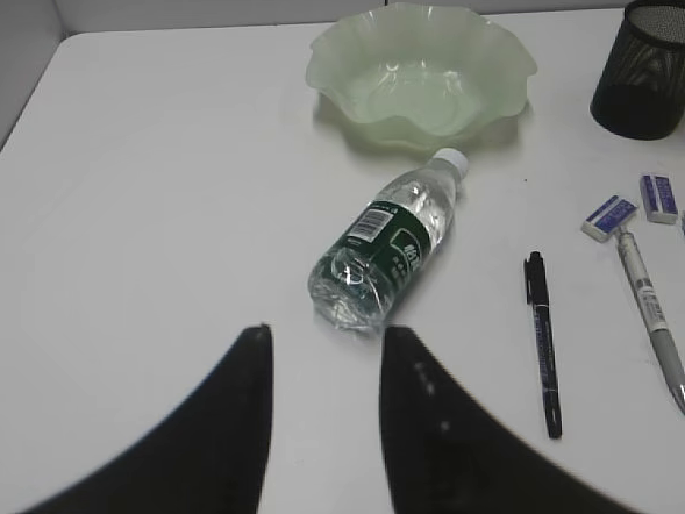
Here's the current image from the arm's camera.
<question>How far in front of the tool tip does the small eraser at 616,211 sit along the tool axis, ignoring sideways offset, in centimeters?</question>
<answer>33.1 cm</answer>
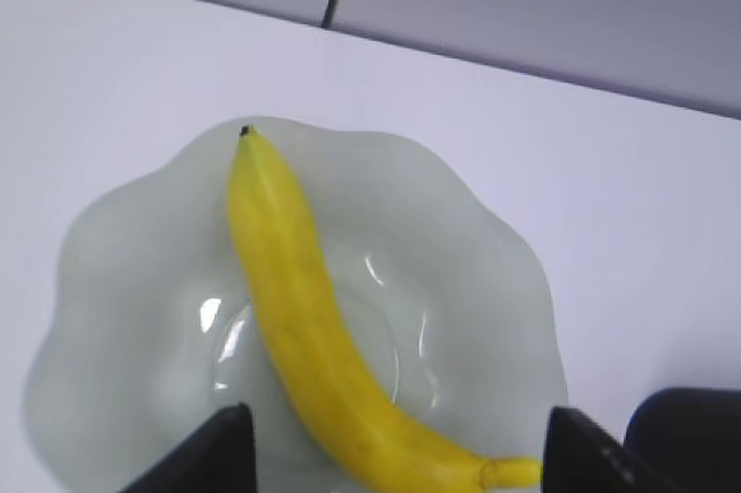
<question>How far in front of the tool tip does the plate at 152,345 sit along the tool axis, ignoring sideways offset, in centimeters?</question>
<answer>15.3 cm</answer>
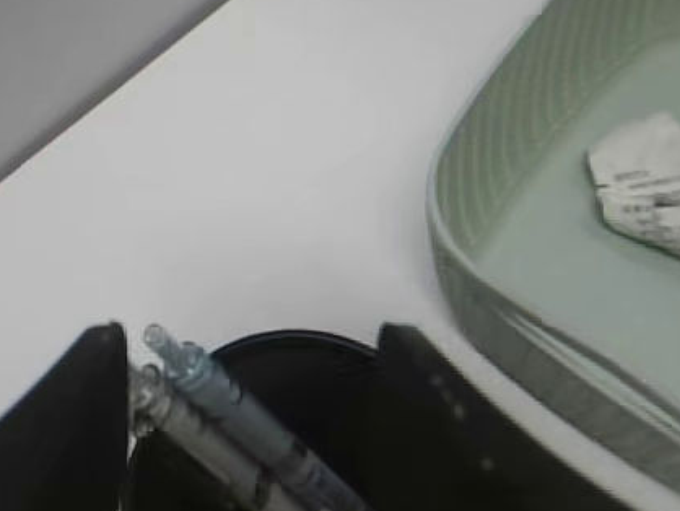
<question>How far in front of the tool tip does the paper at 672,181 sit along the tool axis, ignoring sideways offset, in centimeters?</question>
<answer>17.7 cm</answer>
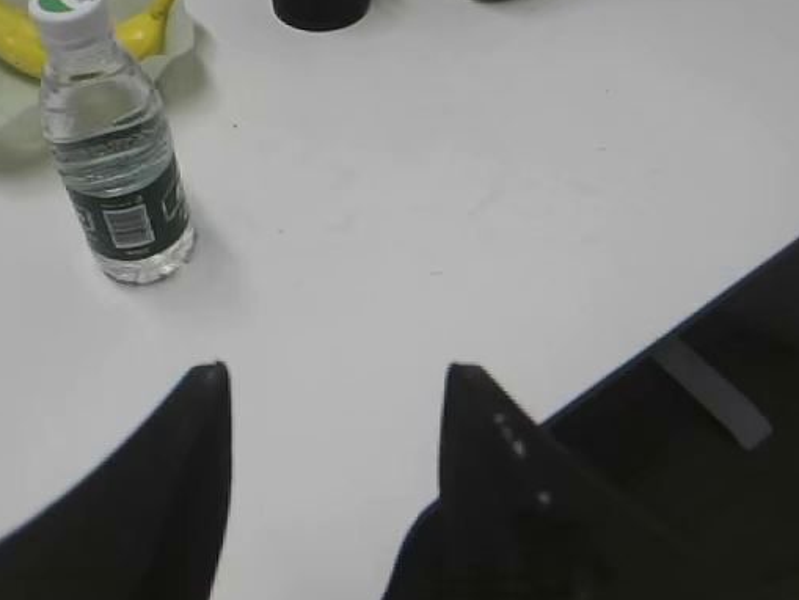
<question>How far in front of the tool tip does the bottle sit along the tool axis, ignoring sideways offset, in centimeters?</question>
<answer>24.1 cm</answer>
